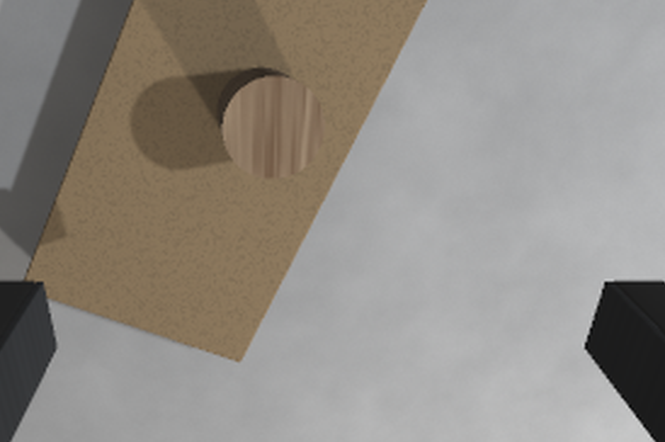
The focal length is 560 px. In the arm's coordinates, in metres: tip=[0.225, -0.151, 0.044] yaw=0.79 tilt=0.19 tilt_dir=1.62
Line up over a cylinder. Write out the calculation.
Cylinder: pixel (270, 122)
Spot straight below the gripper: (248, 153)
Offset right in the image ≈ 0.004 m
Offset up in the image ≈ 0.020 m
Image right, in the arm's axes = (cos(yaw), sin(yaw)) = (cos(0.79), sin(0.79)) = (0.704, 0.710)
Image up, in the arm's axes = (-sin(yaw), cos(yaw)) = (-0.710, 0.704)
Move = offset right × image right + offset up × image up = 0.004 × (0.704, 0.710) + 0.020 × (-0.710, 0.704) = (-0.011, 0.017) m
Goal = tip + move = (0.225, -0.151) + (-0.011, 0.017) = (0.214, -0.134) m
Length of the move = √((-0.011)² + 0.017²) = 0.02025 m
Lined up before moving (within 0.02 m)? 0.02025 ≥ 0.02, so no
